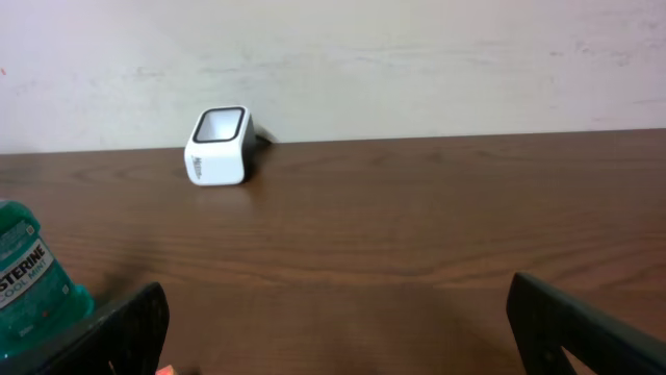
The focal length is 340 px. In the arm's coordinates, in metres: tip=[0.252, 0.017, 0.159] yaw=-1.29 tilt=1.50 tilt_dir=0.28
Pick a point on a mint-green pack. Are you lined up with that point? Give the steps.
Mint-green pack: at (45, 303)
Spot straight below the gripper: below the picture
Gap right in the picture ≈ -0.235 m
Gap up in the picture ≈ 0.119 m
Picture right, in the arm's axes = (cos(yaw), sin(yaw)) = (cos(-1.29), sin(-1.29)) = (0.277, -0.961)
Picture up, in the arm's axes = (-sin(yaw), cos(yaw)) = (0.961, 0.277)
Move = gap right × picture right + gap up × picture up = -0.235 × (0.277, -0.961) + 0.119 × (0.961, 0.277) = (0.049, 0.259) m
Target = tip + move = (0.252, 0.017) + (0.049, 0.259) = (0.301, 0.276) m
Length of the move = √(0.049² + 0.259²) = 0.264 m
Lined up (within 0.02 m)? 0.264 ≥ 0.02, so no
